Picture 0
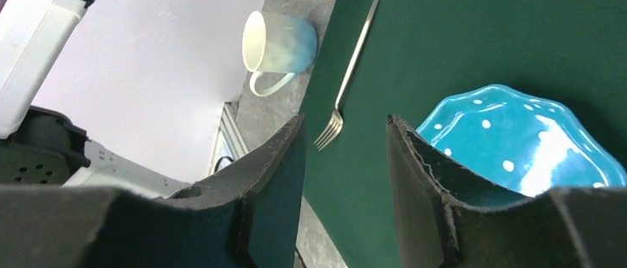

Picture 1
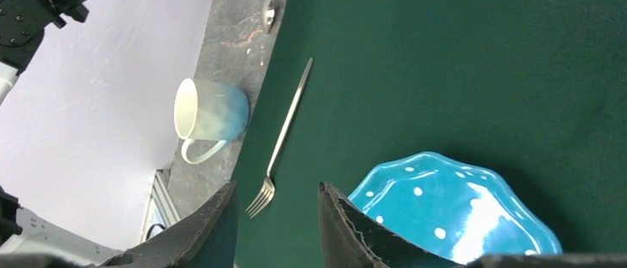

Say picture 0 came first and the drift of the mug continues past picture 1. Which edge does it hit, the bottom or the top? The bottom
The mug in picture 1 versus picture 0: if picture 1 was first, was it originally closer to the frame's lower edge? Yes
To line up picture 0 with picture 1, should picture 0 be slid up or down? Down
